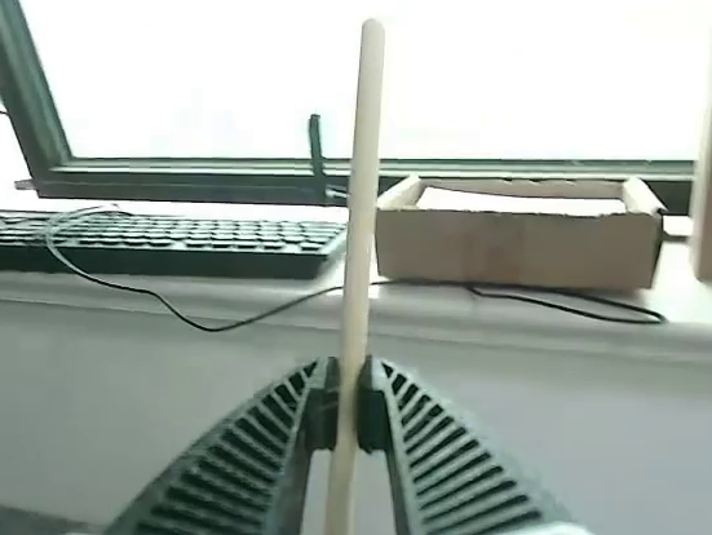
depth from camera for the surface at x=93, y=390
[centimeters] Looks like 54.5 centimeters.
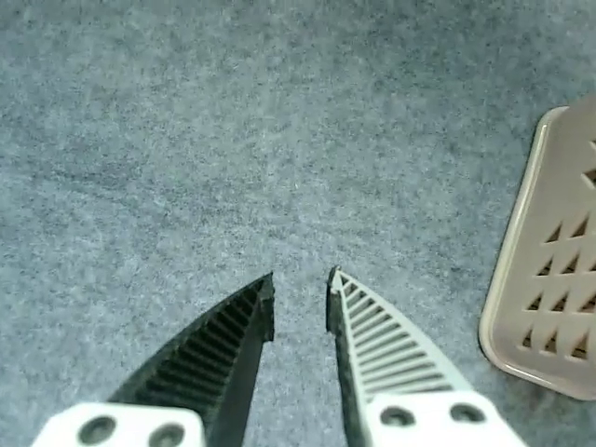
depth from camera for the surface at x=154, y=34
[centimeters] Looks like 22.3 centimeters.
